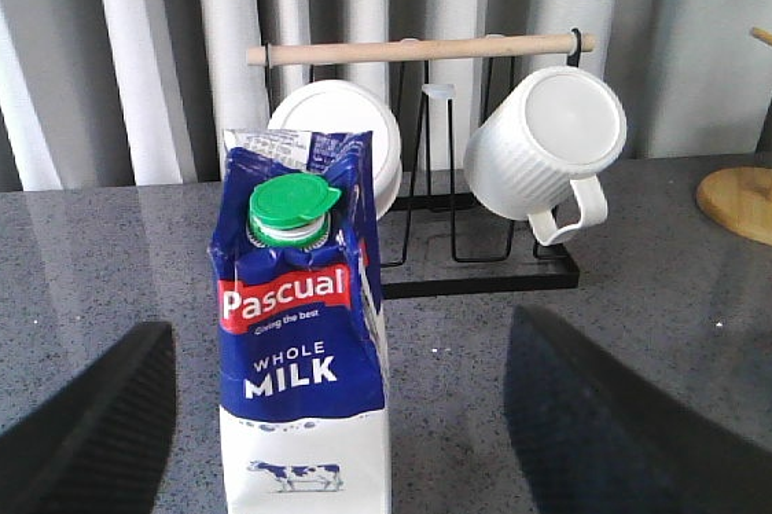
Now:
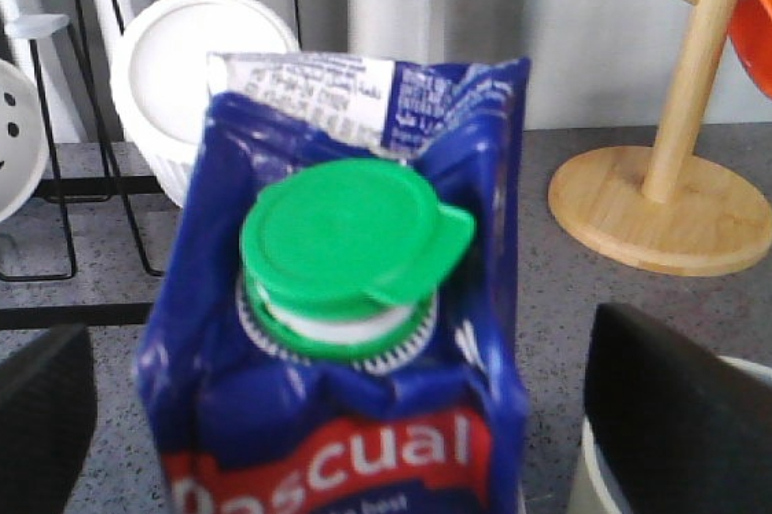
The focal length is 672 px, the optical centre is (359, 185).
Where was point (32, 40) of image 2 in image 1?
[449, 100]
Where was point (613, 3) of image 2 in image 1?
[724, 65]
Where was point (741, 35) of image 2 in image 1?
out of view
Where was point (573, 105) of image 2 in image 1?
[689, 140]
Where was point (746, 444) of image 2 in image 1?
on the gripper
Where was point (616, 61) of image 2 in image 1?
[723, 106]
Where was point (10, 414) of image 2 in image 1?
on the gripper
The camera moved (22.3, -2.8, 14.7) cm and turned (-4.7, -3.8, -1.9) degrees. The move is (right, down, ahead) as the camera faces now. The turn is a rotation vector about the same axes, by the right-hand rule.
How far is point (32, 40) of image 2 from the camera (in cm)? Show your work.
In image 1: (449, 100)
Lens distortion: small
Without the rotation = (449, 100) rotated by (4.7, 3.8, 1.9) degrees = (500, 46)
Parallax in x = 500 - 32 = 468 px
Pixels from centre = 500 - 359 = 141 px
Depth = (focal length * move right - pixels from centre * move ahead) / parallax = (672 * 22.3 - 141 * 14.7) / 468 = (14985.6 - 2072.7) / 468 = 12912.9 / 468 = 27.6 cm
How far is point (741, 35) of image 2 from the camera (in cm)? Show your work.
In image 1: out of view, so can't triangulate
Estimated depth: about 39.6 cm
